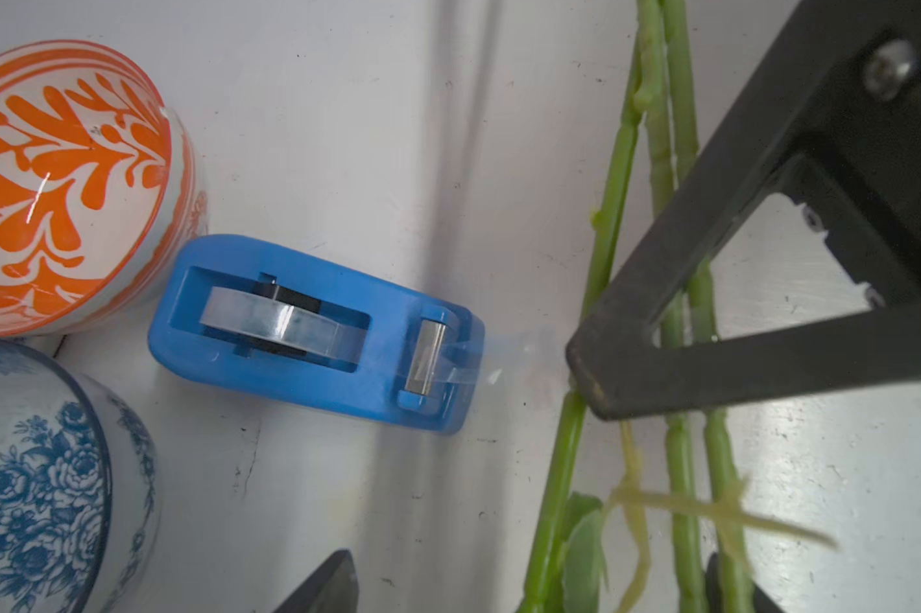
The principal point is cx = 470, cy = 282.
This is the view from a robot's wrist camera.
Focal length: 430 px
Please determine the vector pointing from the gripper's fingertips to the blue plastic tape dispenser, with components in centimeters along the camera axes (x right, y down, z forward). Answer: -8.4, -4.8, 5.9
